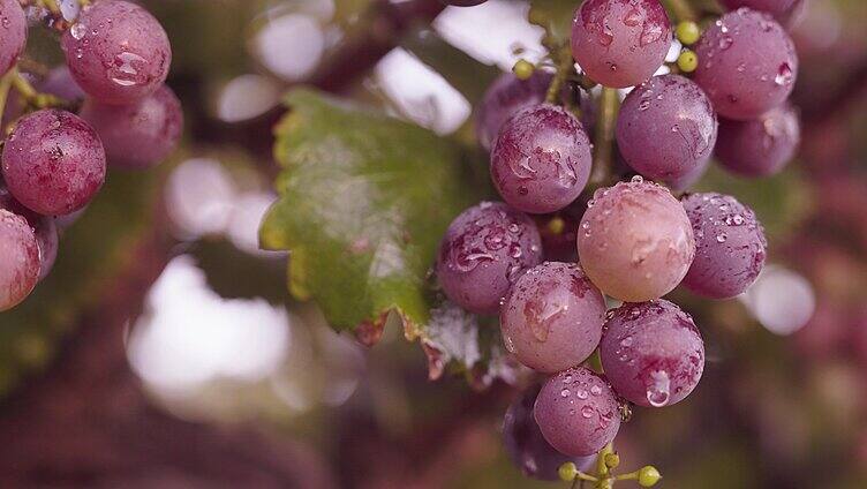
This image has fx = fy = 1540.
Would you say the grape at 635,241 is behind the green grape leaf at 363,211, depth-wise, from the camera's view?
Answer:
No
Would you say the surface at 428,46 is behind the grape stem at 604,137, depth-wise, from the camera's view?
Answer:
Yes
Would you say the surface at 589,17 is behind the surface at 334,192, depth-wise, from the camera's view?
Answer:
No
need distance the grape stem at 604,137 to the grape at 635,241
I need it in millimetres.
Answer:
Approximately 36 mm
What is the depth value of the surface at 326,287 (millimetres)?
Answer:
Approximately 275 mm
